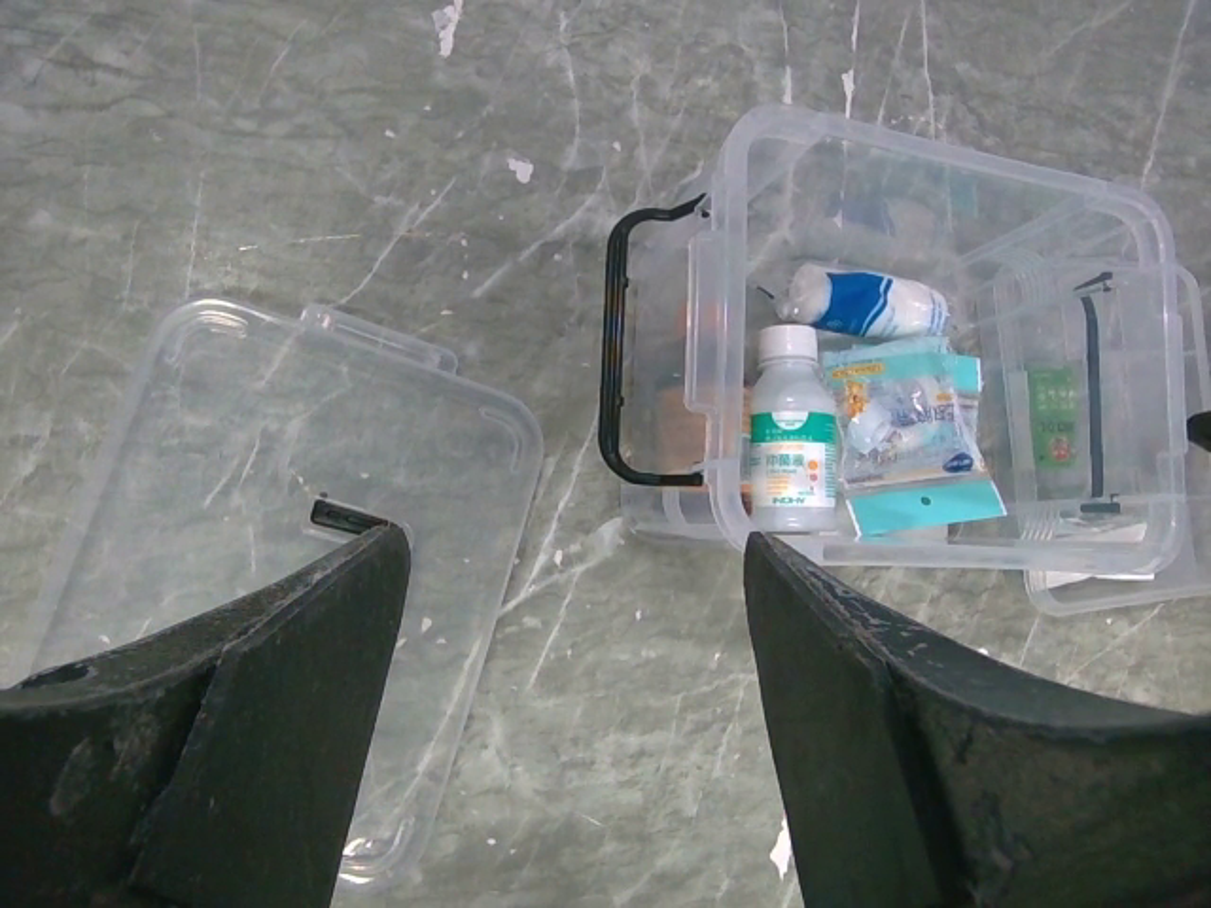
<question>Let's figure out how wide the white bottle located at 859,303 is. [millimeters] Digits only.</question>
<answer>32</answer>
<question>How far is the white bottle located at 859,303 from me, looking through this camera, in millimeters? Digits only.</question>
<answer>376</answer>
